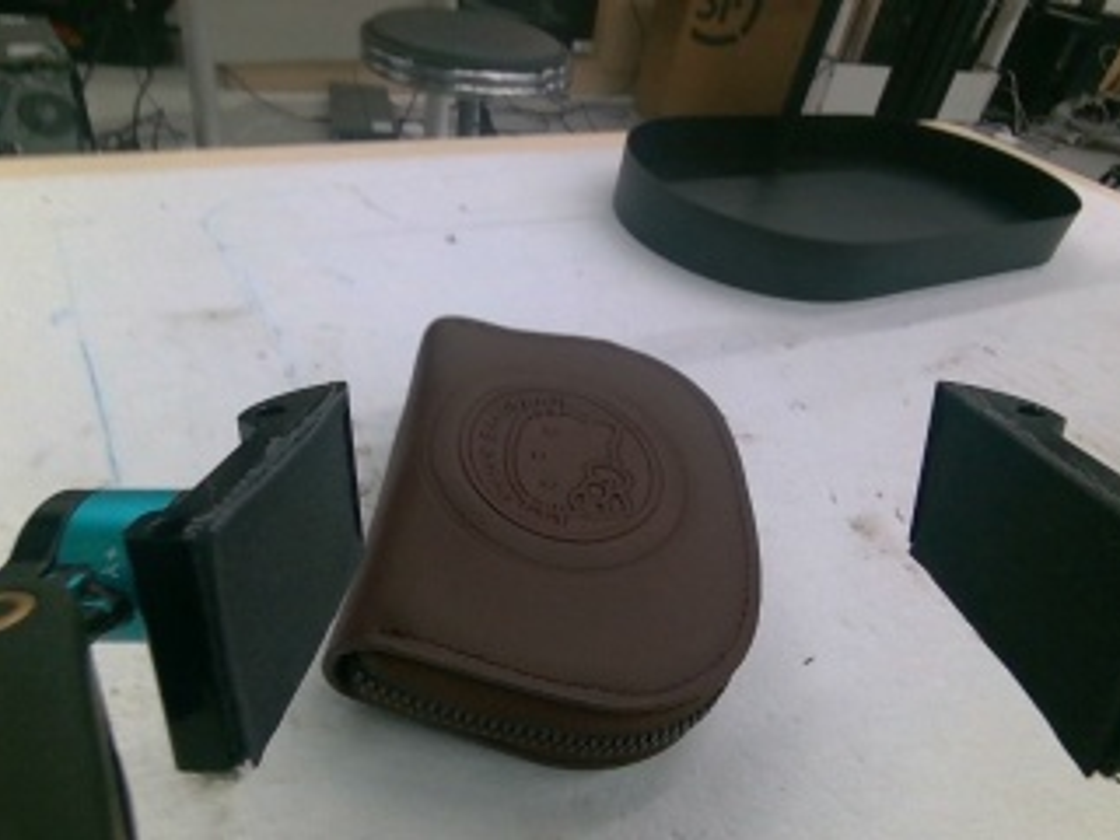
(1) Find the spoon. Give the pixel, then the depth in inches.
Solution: I'd need a view that shows the spoon, and this one doesn't.
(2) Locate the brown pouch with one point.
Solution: (565, 540)
